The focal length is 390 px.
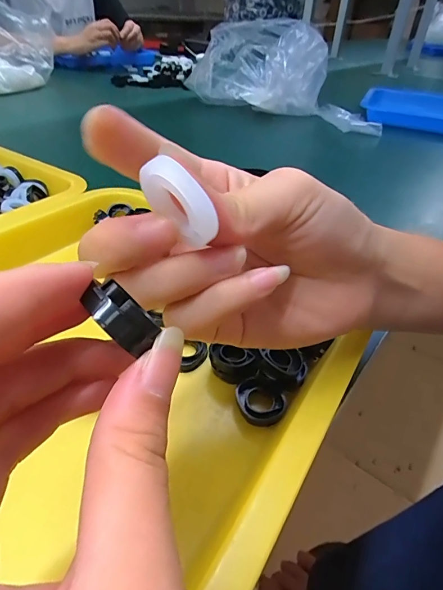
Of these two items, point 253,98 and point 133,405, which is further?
point 253,98

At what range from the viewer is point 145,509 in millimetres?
77

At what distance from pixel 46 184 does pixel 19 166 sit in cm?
4.8

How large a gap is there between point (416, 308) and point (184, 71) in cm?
107.2

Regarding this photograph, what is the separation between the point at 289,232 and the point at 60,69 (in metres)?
1.13

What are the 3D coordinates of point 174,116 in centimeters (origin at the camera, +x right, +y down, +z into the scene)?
(-9.8, -37.4, 78.7)

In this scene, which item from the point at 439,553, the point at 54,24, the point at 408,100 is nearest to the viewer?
the point at 439,553

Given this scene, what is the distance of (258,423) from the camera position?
197 millimetres

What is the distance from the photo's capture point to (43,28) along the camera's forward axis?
78.6cm

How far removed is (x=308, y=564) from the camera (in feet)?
1.46

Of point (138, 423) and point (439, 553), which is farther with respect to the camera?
point (439, 553)

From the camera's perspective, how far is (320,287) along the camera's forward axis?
0.15 metres

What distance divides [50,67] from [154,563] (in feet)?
3.20

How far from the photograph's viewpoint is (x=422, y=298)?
0.19 meters

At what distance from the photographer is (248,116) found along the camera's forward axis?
0.71 meters

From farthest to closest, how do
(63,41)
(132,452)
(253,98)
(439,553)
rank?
(63,41) > (253,98) > (439,553) > (132,452)

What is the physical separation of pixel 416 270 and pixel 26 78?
0.86 metres

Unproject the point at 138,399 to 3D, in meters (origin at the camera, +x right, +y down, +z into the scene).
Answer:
(-0.019, 0.024, 0.092)

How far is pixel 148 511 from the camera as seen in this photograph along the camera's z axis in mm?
77

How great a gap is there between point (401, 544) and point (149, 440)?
27.4 cm

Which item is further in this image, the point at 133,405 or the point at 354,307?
the point at 354,307

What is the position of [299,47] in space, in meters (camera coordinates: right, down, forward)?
(0.138, -0.435, 0.655)

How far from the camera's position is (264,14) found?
1.36 metres
